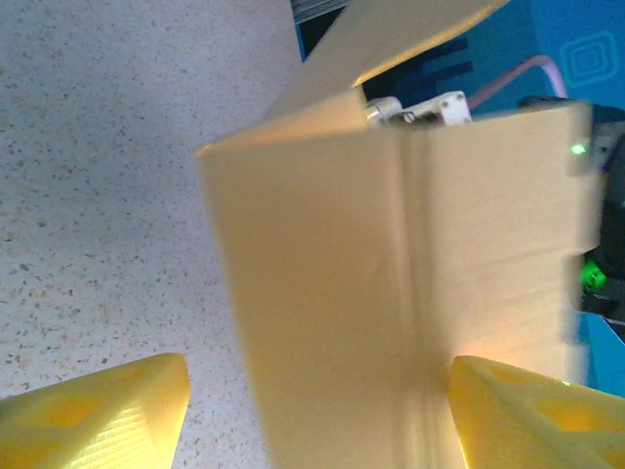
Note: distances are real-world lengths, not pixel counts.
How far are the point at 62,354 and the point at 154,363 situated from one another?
0.174m

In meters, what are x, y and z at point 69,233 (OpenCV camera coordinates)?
(-0.148, -0.001, 0.229)

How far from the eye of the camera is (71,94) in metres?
0.248

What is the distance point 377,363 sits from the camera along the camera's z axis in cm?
9.4

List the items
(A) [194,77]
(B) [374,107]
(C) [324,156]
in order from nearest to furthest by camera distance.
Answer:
(C) [324,156], (B) [374,107], (A) [194,77]

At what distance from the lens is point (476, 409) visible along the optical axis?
79 millimetres

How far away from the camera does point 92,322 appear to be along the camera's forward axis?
9.19 inches

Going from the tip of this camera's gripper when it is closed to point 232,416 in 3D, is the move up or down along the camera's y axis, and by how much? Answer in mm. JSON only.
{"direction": "down", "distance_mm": 133}

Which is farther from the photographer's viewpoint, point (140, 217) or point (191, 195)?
point (191, 195)

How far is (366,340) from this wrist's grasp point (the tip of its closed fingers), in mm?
15

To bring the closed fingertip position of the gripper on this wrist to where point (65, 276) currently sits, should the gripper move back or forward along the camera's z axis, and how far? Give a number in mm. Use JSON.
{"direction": "forward", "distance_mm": 130}

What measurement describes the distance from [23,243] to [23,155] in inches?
1.99

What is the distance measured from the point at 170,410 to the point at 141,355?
8.08 inches

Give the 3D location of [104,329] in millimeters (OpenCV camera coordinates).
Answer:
(-132, 61, 240)

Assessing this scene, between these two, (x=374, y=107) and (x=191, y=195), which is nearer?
(x=374, y=107)

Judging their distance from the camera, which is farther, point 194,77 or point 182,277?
point 194,77

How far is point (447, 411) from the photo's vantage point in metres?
0.101

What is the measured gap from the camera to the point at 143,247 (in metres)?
0.282

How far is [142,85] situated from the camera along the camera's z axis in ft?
1.018

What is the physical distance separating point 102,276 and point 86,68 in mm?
145

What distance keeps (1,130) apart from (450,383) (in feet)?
0.815

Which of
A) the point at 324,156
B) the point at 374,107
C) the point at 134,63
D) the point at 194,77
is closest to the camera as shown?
the point at 324,156

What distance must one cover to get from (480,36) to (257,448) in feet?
2.424

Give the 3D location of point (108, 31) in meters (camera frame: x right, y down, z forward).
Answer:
(-0.155, -0.154, 0.287)

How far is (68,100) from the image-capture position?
245mm

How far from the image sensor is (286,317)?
8.9 cm

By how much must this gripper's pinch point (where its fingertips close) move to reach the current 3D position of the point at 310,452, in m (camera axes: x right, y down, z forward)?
(-0.002, 0.027, 0.013)
